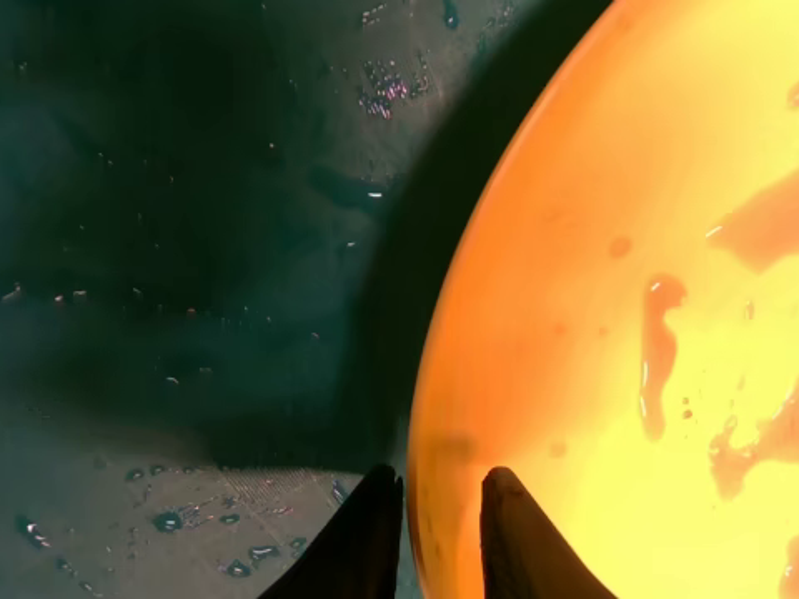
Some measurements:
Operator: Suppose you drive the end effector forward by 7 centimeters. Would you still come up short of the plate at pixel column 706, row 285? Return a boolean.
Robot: False
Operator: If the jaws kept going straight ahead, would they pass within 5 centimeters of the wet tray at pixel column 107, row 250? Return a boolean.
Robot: False
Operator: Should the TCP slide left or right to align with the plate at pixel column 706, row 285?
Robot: Right.
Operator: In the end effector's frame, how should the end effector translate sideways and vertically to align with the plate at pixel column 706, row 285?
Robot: Right 5.7 centimeters / up 2.5 centimeters.
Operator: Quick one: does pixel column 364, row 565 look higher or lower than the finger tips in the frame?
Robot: Lower.
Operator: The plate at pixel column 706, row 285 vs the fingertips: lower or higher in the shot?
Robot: Higher.
